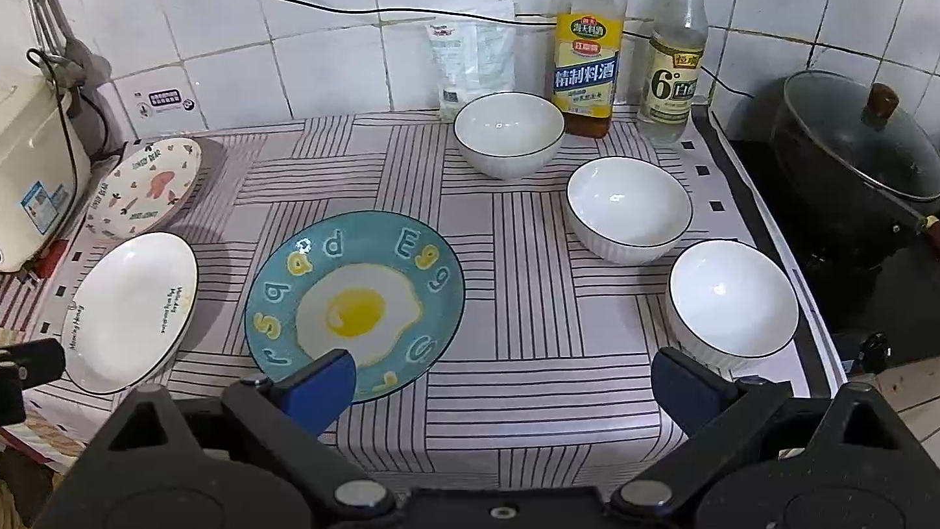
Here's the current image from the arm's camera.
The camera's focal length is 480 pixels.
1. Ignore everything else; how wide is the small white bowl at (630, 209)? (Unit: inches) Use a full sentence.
Edge to edge, the small white bowl at (630, 209) spans 4.7 in.
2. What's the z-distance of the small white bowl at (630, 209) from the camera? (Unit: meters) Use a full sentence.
From where the picture was taken, the small white bowl at (630, 209) is about 0.476 m away.
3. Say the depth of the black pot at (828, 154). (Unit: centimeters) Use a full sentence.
The estimated depth of the black pot at (828, 154) from the camera is 43.3 cm.
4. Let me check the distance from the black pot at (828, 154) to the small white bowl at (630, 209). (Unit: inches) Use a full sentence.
As the crow flies, the black pot at (828, 154) to the small white bowl at (630, 209) is 9.3 in.
